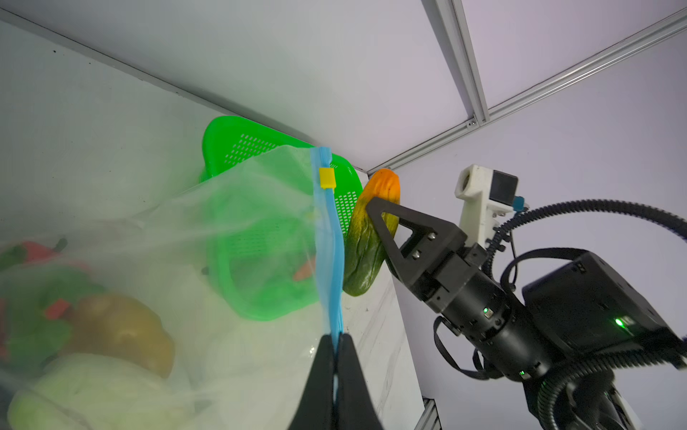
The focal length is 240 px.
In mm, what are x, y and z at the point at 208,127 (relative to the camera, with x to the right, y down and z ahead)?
(-163, -100, 308)

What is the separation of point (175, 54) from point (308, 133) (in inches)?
11.92

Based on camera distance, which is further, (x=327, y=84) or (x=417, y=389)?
(x=417, y=389)

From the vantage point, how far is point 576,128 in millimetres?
606

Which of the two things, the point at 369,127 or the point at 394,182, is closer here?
the point at 394,182

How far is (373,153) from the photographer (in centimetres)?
79.5

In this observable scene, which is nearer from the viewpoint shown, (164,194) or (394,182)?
(394,182)

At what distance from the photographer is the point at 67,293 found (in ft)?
0.757

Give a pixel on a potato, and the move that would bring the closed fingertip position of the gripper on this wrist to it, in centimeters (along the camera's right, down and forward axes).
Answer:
[122,327], offset (-22.3, 6.2, 15.8)

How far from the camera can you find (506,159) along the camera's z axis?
0.689 metres

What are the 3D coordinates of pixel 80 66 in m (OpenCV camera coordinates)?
(-0.319, -0.169, 0.300)

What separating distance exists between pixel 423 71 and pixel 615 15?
38.5 cm

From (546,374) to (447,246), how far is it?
0.127m

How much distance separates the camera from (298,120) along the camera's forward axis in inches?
21.91

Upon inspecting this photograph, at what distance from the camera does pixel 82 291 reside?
0.240m

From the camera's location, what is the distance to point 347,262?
23.3cm

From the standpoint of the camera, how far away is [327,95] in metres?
0.504

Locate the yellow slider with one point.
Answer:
[326,177]

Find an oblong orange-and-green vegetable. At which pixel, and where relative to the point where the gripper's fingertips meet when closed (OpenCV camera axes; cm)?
[371, 230], offset (3.3, -3.4, 13.1)

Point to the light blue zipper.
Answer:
(329, 242)

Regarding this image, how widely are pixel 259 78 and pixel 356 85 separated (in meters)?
0.192
